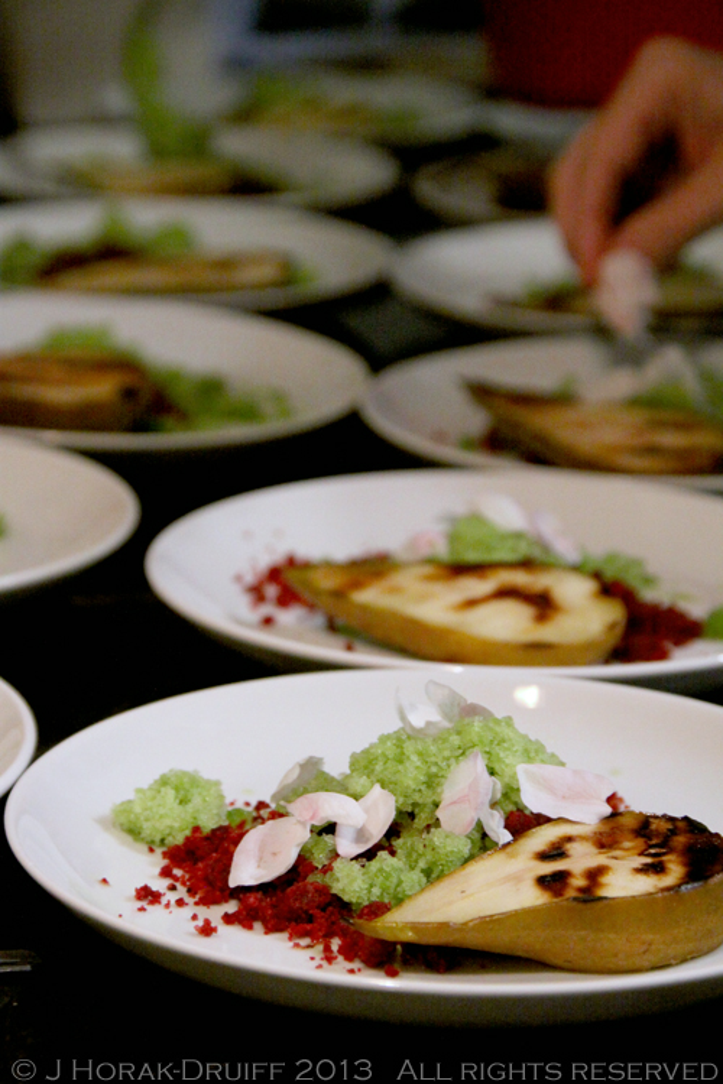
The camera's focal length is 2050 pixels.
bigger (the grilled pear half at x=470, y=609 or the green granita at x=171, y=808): grilled pear half
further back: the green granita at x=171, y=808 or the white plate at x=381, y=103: white plate
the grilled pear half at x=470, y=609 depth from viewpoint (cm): 64
